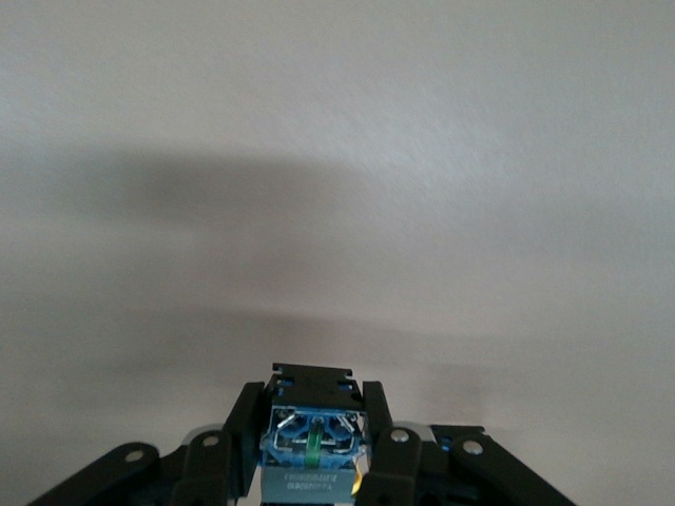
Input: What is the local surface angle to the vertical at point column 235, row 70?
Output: 90°
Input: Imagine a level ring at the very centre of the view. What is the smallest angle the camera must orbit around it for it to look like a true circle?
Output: 12°
